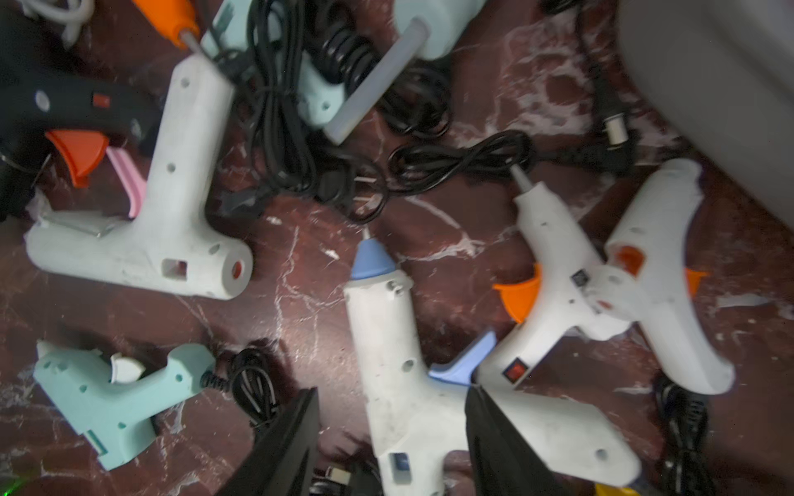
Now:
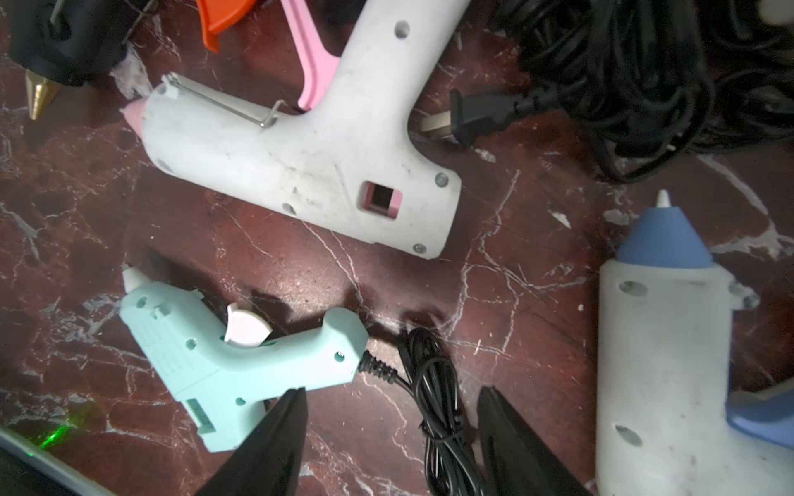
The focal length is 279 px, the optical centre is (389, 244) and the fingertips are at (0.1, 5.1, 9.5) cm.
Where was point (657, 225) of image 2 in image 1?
[362, 252]
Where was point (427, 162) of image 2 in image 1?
[214, 237]
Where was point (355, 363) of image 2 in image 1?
[190, 380]
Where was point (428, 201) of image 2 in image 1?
[203, 265]
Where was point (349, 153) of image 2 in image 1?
[152, 243]
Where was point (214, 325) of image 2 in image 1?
[104, 372]
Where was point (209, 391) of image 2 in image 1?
[99, 422]
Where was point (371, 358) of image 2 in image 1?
[211, 376]
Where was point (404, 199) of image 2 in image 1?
[188, 265]
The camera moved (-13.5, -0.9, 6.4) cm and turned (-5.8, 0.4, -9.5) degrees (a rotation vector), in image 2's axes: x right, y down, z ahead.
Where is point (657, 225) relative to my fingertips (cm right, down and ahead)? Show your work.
Match in image 1: (362, 252)
Lens distortion: small
Corrected for the turn = (362, 252) rotated by (5.8, -0.4, 9.5) degrees = (361, 219)
Shift in x = 361 - 657 = -296 px
Pixels from centre = 361 - 389 = -28 px
Depth = (focal length * move right - pixels from centre * move ahead) / shift = (279 * (-13.5) - (-28) * 6.4) / (-296) = (-3766.5 - (-179.2)) / (-296) = -3587.3 / (-296) = 12.1 cm
Right of the camera = (x - centre x) * depth / focal length = (657 - 389) * 12.1 / 279 = 11.6 cm
Down from the camera = (y - centre y) * depth / focal length = (225 - 244) * 12.1 / 279 = -0.8 cm
From the fingertips = (right, down, depth) - fingertips = (11.6, -0.8, 12.1) - (0.1, 5.1, 9.5) = (11.5, -5.9, 2.6) cm
Between the fingers? no
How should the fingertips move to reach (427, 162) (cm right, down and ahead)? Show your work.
Match in image 1: (214, 237)
Lens distortion: small
Corrected for the turn = (214, 237) rotated by (5.8, -0.4, 9.5) degrees = (215, 179)
Shift in x = 215 - 427 = -212 px
Pixels from centre = 215 - 389 = -174 px
Depth = (focal length * move right - pixels from centre * move ahead) / shift = (279 * (-13.5) - (-174) * 6.4) / (-212) = (-3766.5 - (-1113.6)) / (-212) = -2652.9 / (-212) = 12.5 cm
Right of the camera: about 1.7 cm
Down from the camera: about -3.4 cm
From the fingertips = (right, down, depth) - fingertips = (1.7, -3.4, 12.5) - (0.1, 5.1, 9.5) = (1.6, -8.5, 3.0) cm
Between the fingers? no
